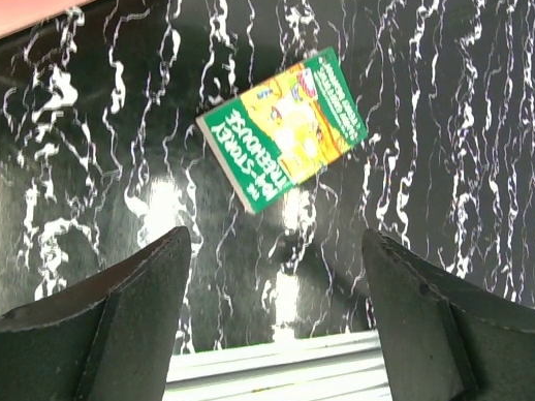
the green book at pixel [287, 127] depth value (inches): 20
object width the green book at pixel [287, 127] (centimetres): 13
